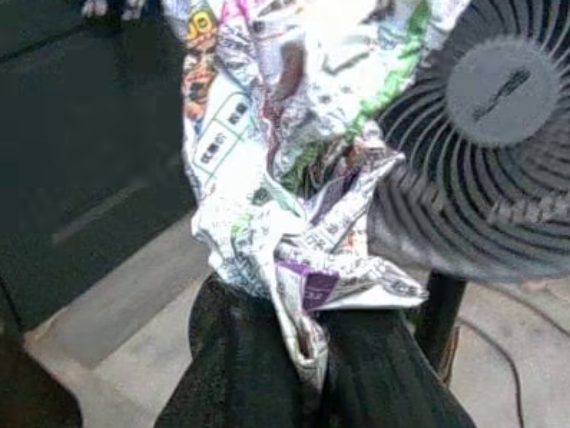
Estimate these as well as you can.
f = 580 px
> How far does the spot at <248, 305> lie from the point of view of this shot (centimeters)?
7.4 cm
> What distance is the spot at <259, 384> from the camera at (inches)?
2.5 in
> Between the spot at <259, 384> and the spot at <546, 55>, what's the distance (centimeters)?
33.2 cm
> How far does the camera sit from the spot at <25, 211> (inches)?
37.7 in
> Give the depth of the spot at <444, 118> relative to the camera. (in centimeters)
37.8 cm
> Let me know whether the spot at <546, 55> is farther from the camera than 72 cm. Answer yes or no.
No
